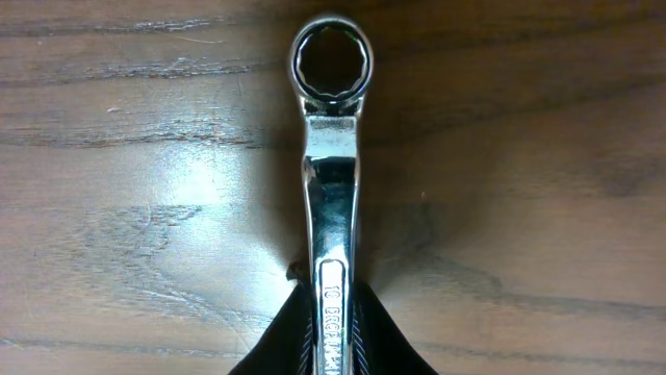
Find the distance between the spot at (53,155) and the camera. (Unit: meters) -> approximately 0.078 meters
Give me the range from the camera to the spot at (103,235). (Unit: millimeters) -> approximately 88 millimeters
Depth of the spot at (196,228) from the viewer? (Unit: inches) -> approximately 3.4 inches
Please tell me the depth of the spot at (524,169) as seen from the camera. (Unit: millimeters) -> approximately 78 millimeters
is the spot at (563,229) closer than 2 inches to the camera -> no
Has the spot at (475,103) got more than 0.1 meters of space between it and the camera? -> no
